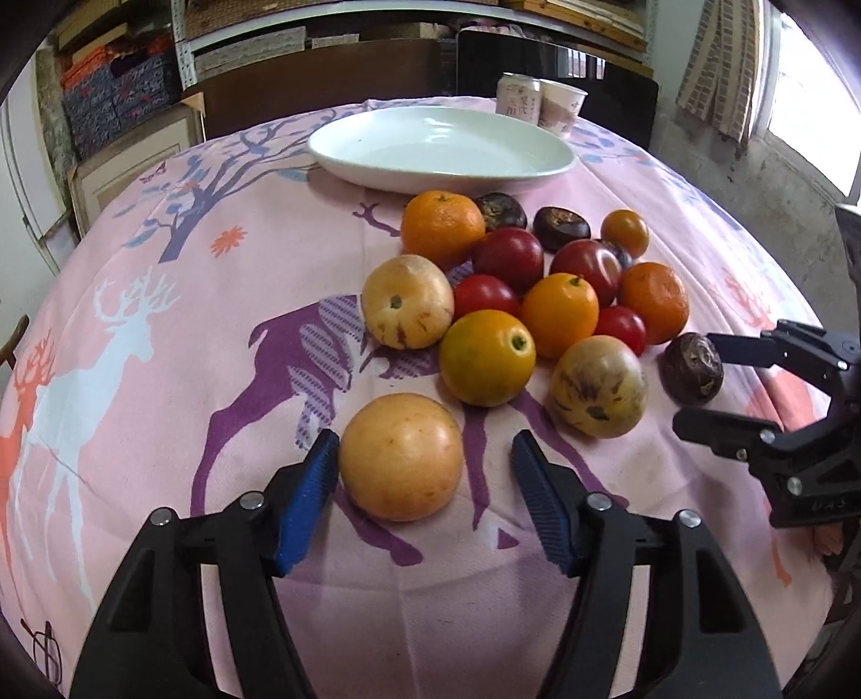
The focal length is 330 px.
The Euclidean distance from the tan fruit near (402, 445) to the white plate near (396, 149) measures 0.323 m.
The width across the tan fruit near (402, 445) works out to 0.040 m.
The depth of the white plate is 0.303 m.
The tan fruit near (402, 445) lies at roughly 0.096 m from the camera.
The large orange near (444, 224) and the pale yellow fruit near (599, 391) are 0.108 m apart.
